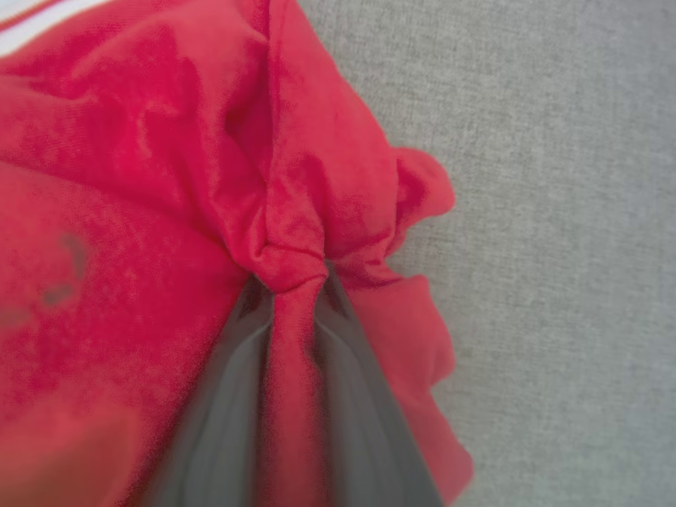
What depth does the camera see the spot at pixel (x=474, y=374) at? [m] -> 0.111 m
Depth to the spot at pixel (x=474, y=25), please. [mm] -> 112 mm
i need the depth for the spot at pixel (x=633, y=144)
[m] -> 0.120 m
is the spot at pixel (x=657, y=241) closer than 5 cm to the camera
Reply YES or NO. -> NO
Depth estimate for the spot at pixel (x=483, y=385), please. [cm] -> 11.2 cm
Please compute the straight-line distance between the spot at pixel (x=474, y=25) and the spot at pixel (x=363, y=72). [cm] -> 4.1 cm
